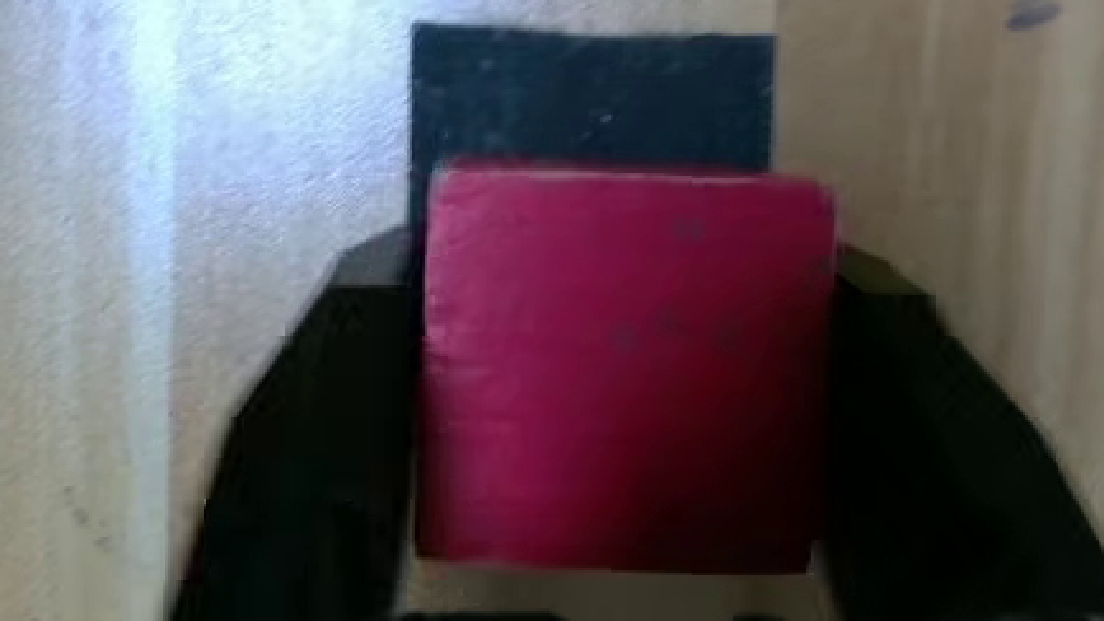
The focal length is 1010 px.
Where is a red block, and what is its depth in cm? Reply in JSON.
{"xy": [627, 347], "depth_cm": 9.7}
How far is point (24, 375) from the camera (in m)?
0.13
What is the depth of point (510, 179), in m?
0.10
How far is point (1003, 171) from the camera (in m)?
0.13
